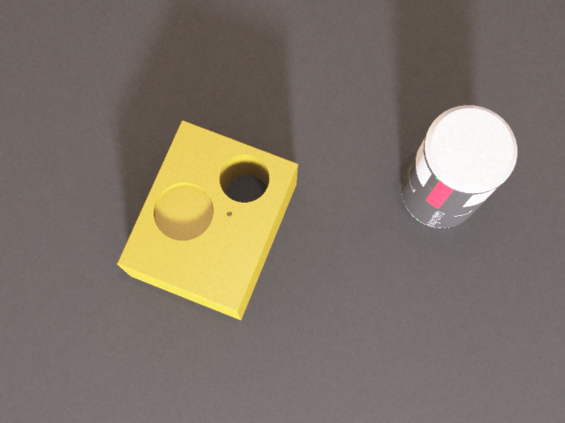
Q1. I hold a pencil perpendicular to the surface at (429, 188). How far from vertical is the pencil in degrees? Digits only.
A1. 90

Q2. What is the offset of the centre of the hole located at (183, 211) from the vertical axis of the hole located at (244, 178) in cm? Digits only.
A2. 5

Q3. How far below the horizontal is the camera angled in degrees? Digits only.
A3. 76

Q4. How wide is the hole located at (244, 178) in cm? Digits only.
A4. 4

